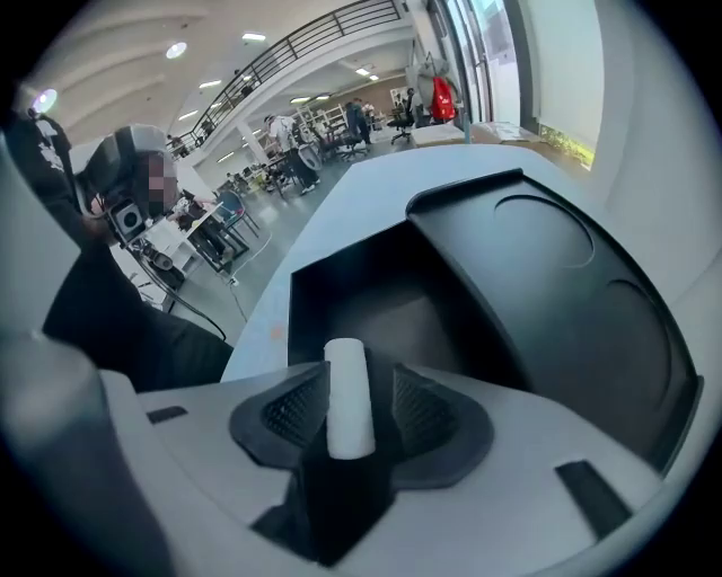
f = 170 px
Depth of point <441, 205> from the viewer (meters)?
About 0.132 m.

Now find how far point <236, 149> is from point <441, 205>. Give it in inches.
About 247.2 in.

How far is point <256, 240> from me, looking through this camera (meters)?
About 2.206 m.

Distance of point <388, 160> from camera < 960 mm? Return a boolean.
True

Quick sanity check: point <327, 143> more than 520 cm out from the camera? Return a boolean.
False

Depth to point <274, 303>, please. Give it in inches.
About 9.5 in.

